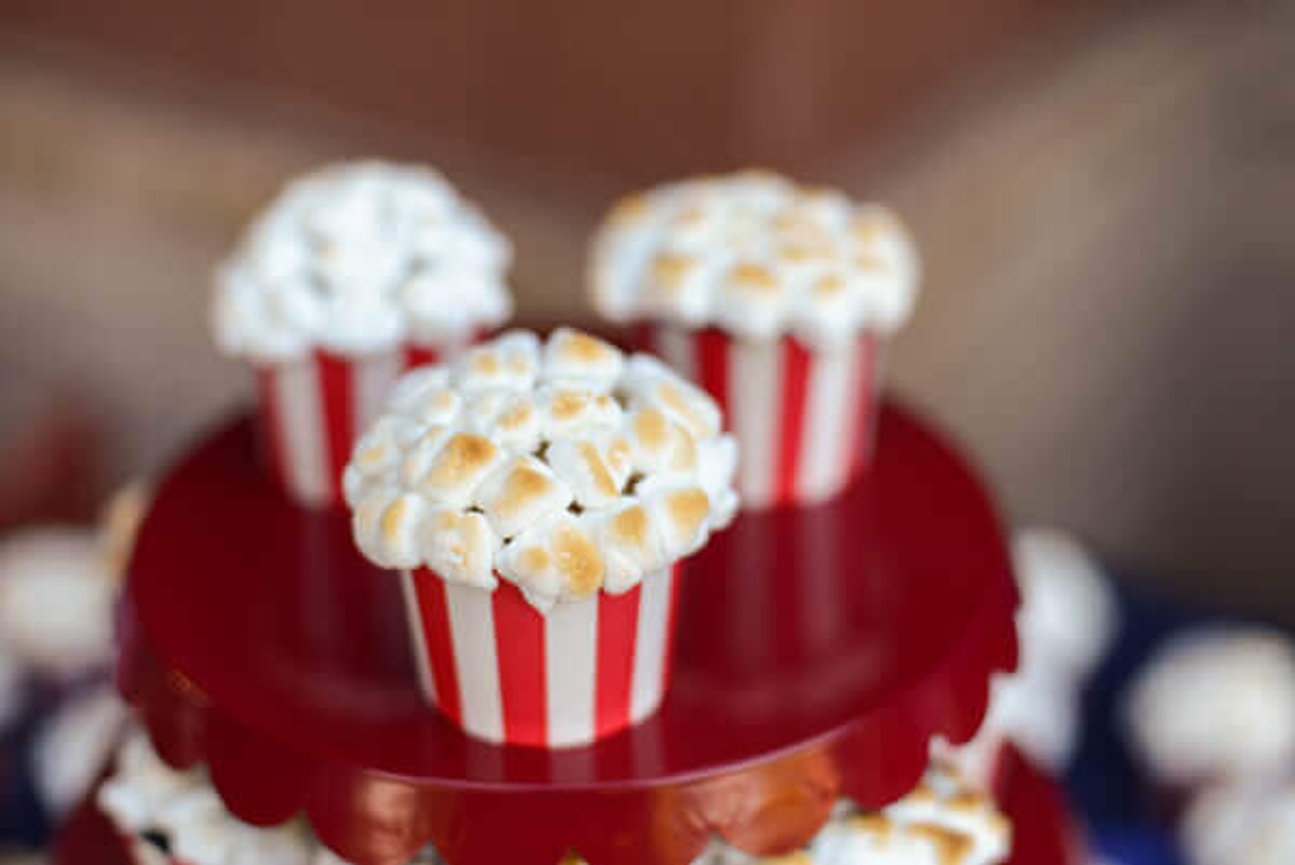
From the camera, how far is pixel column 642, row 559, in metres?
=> 0.356
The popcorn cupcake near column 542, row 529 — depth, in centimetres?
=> 35.5
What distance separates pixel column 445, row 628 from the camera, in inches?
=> 14.6
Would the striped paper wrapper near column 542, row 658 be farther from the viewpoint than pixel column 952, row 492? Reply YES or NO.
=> NO
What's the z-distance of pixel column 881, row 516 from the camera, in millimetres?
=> 448
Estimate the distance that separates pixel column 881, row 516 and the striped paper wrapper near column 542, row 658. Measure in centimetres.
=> 10.8
